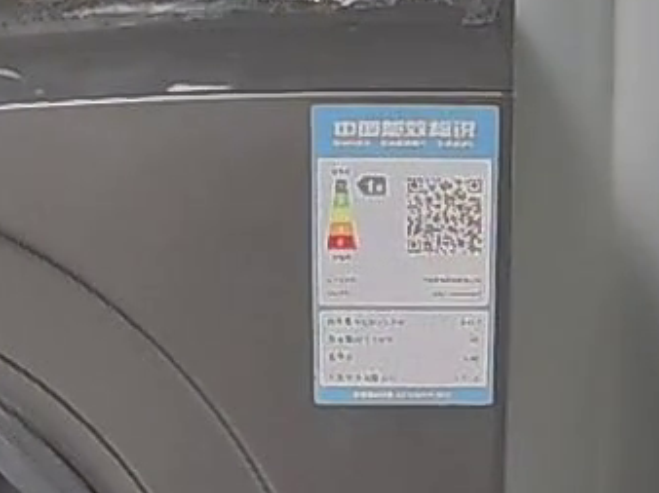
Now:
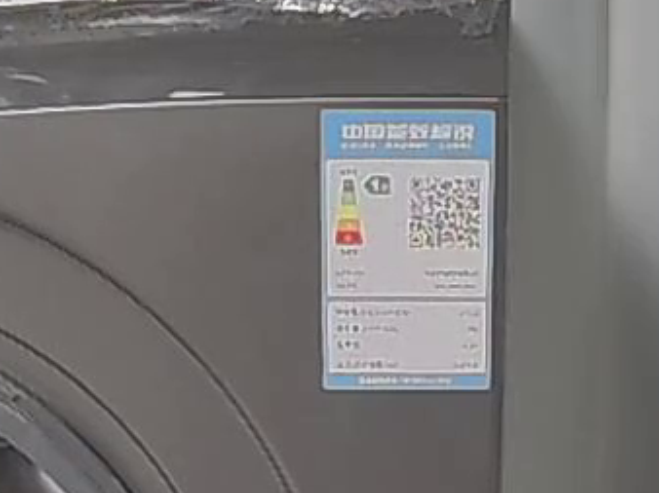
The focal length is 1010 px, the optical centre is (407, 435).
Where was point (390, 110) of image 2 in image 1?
[386, 105]
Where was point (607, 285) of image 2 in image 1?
[612, 290]
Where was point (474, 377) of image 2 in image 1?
[474, 390]
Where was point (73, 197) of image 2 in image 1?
[48, 199]
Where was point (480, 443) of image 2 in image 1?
[480, 458]
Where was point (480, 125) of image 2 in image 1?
[481, 122]
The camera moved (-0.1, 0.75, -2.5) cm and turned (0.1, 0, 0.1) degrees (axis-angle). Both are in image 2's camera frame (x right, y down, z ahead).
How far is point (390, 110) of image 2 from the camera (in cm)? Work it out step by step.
In image 1: (386, 105)
Lens distortion: too large to triangulate
Depth ≈ 37.5 cm
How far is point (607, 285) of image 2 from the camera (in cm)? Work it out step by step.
In image 1: (612, 290)
Lens distortion: small
Without the rotation = (612, 290) rotated by (-0.1, 0, -0.1) degrees = (612, 291)
Disparity in y = 291 - 285 = 6 px, too small to triangulate
Depth ≈ 86.8 cm
